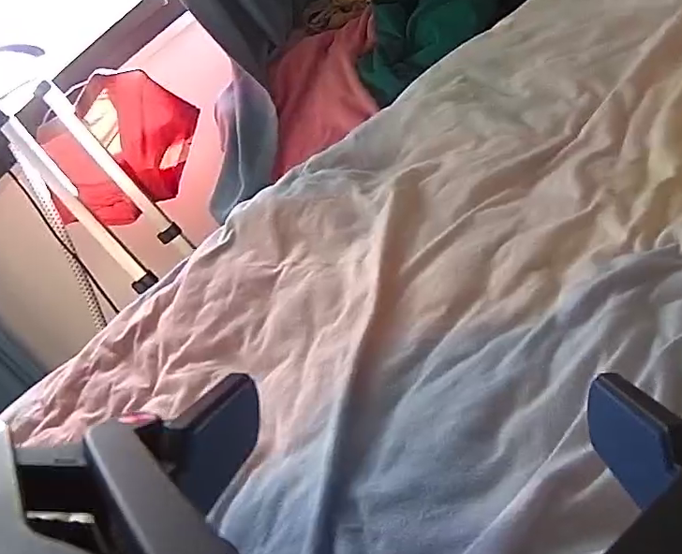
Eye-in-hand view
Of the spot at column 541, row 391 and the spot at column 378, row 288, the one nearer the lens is the spot at column 541, row 391.
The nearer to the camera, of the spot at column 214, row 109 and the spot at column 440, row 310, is the spot at column 440, row 310.
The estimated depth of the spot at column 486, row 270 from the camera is 41.7 cm.
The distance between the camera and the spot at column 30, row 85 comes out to 126.5 cm.
